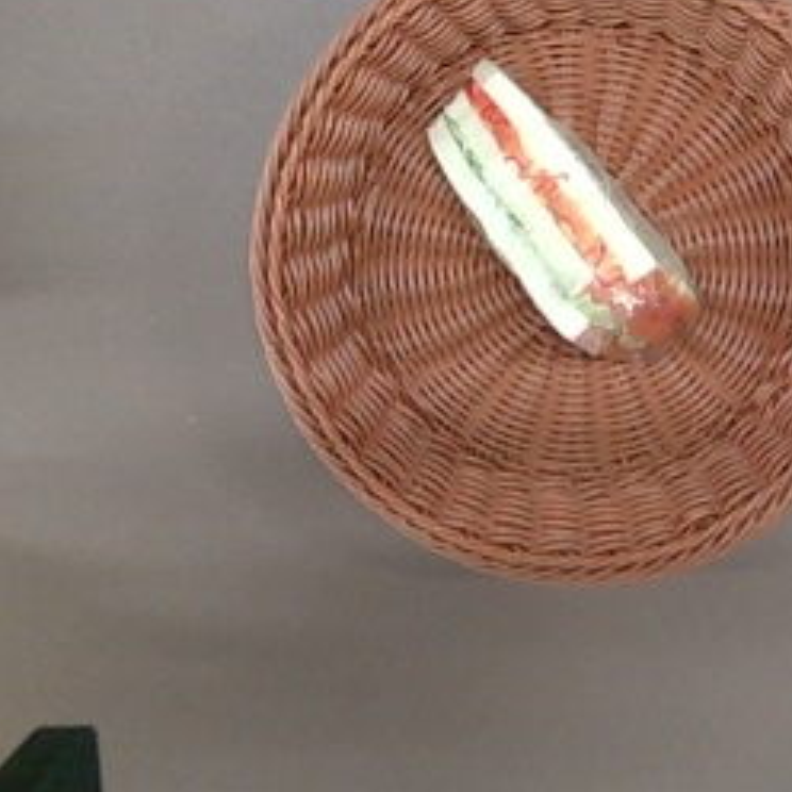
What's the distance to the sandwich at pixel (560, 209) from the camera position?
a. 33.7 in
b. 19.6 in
b. 19.6 in

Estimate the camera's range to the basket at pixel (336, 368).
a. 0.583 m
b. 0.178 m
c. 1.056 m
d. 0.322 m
a. 0.583 m

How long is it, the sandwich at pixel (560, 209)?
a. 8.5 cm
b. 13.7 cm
b. 13.7 cm

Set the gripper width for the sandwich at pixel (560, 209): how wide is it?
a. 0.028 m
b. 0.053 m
b. 0.053 m

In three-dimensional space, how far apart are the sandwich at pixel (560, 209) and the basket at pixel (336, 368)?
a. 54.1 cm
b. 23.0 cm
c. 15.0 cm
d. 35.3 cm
c. 15.0 cm

